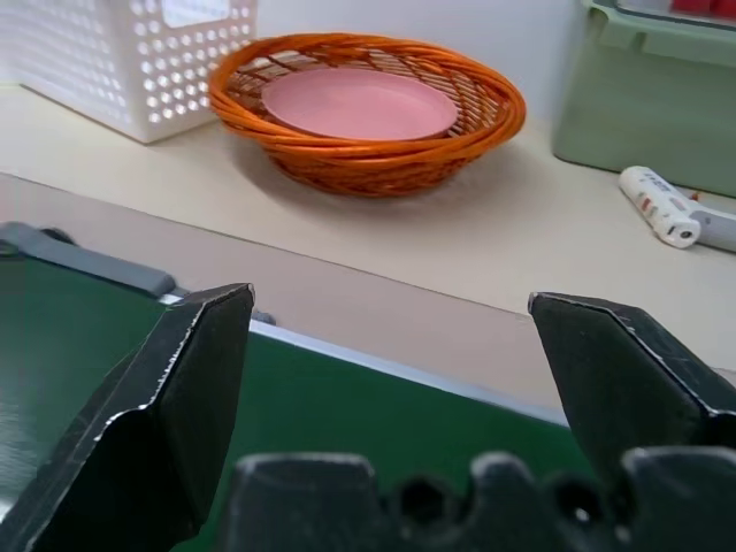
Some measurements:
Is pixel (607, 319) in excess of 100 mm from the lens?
no

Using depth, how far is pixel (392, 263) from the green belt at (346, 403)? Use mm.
168 mm

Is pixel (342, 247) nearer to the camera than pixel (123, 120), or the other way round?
pixel (342, 247)

